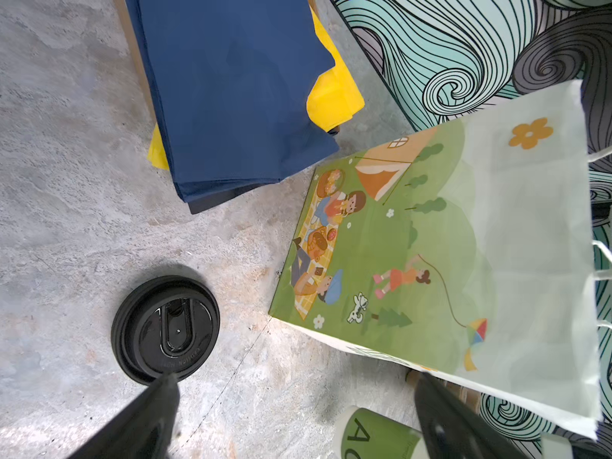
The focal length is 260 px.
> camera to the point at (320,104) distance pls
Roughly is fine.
33 cm
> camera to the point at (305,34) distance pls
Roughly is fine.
31 cm
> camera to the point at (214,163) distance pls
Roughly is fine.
20 cm
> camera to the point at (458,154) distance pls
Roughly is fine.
23 cm
